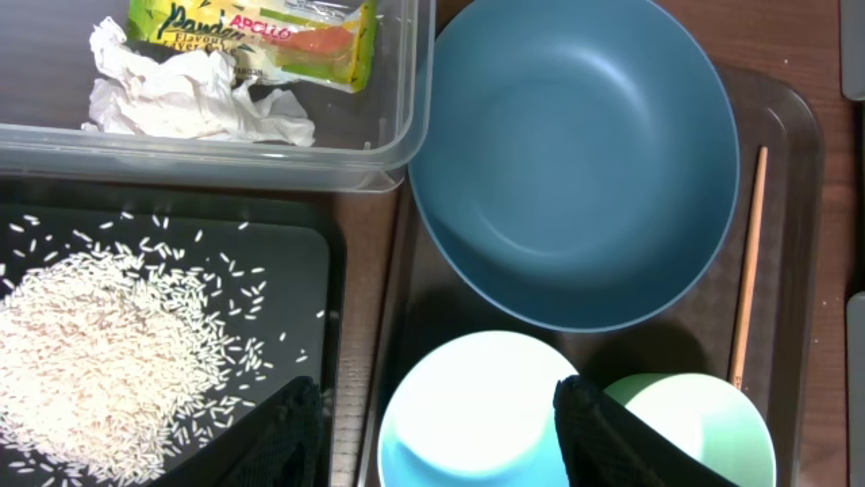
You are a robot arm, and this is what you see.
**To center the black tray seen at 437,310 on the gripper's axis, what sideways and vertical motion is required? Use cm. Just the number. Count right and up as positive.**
0.1, -8.5

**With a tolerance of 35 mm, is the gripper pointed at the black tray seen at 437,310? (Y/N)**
N

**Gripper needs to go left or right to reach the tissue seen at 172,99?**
left

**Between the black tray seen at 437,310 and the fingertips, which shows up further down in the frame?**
the fingertips

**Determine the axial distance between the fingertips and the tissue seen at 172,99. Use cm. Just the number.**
15.3

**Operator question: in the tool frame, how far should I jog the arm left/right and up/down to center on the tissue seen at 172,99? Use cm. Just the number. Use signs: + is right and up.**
-12.9, 4.2

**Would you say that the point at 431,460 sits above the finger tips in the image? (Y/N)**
N

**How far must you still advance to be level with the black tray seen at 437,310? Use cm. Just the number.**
15.7

